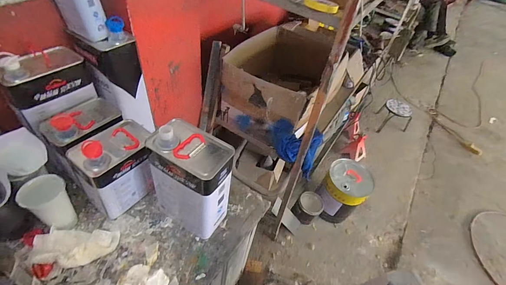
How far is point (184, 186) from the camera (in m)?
0.568
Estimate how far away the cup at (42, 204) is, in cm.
60.1
